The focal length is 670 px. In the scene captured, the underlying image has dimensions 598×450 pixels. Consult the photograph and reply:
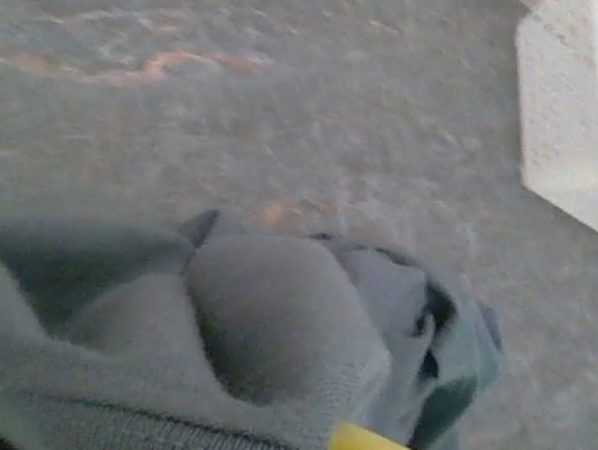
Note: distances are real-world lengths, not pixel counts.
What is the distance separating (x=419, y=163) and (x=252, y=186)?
0.17 metres

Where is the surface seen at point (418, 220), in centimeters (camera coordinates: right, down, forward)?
(9.0, -0.3, 50.9)

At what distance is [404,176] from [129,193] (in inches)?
9.30

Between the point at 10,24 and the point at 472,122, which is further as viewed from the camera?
the point at 472,122

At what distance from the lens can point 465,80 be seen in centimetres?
60.6

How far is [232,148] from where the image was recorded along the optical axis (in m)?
0.41

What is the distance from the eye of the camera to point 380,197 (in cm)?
48.8

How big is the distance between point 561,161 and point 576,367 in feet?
0.62

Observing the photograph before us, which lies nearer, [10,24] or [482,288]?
[10,24]

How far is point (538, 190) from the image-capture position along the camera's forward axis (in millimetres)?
626

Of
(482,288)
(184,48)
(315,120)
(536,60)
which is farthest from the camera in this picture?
(536,60)

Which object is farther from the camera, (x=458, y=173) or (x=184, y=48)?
(x=458, y=173)

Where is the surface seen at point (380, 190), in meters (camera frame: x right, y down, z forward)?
(0.060, -0.026, 0.490)

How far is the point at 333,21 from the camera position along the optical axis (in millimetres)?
501

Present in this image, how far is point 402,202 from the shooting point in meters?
0.50

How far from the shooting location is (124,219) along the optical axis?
346mm

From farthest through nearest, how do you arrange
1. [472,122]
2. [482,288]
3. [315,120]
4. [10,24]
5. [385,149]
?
[472,122] > [482,288] > [385,149] > [315,120] > [10,24]

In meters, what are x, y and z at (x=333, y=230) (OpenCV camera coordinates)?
(0.023, 0.004, 0.447)

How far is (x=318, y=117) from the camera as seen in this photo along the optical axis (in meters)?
0.46

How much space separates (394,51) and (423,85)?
0.04m

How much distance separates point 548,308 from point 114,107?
429mm

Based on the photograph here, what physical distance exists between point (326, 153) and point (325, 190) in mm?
28

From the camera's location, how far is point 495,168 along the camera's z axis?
1.978 feet
